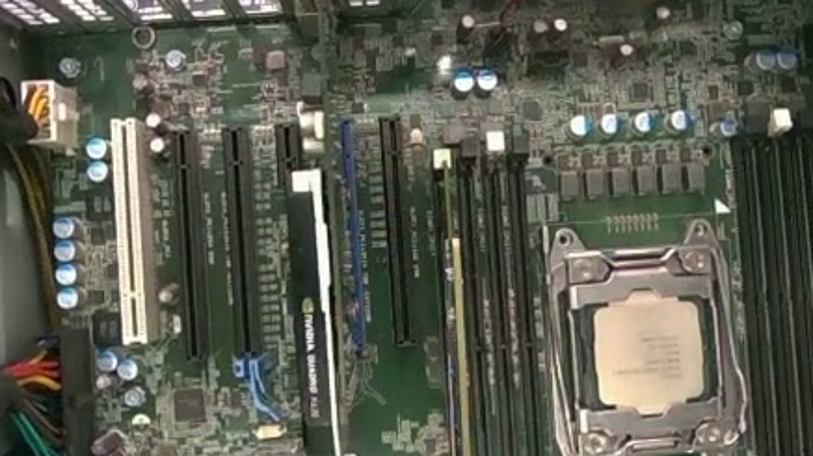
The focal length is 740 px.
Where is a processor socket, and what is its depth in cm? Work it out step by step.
Location: (646, 378)
Opposite edges: (635, 248), (655, 454)
Span in pixels = √((655 - 635)² + (454 - 248)²) = 207 px
True span ≈ 8.3 cm
Distance from the camera = focal length · true span / span in pixels = 740 · 8.3 / 207 = 29.7 cm
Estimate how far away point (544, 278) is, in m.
0.297
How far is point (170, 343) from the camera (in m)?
0.290
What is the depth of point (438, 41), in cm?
30.0
